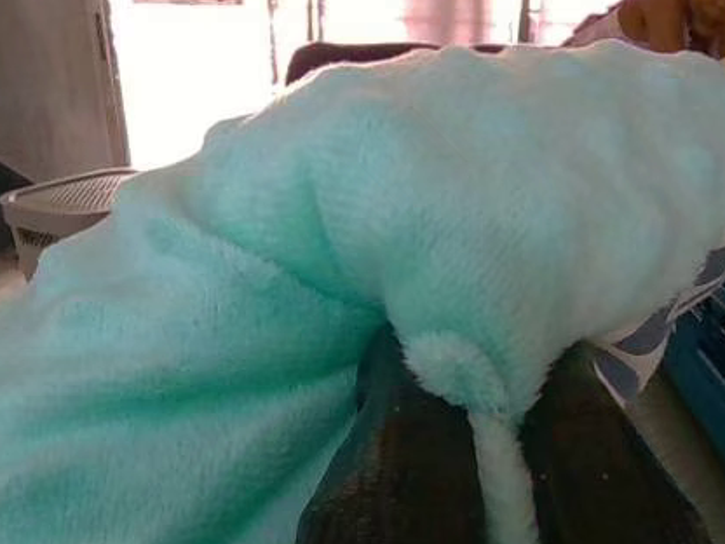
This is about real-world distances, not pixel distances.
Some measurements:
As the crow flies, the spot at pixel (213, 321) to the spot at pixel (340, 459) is 33 mm.
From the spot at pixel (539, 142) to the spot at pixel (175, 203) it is 55 mm.
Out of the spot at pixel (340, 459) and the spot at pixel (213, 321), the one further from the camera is the spot at pixel (213, 321).
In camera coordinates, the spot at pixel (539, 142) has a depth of 89 mm.
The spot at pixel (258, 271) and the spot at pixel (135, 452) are 27 mm apart.
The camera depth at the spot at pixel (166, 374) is 90 mm.
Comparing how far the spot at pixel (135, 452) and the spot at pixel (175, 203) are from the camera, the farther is the spot at pixel (175, 203).
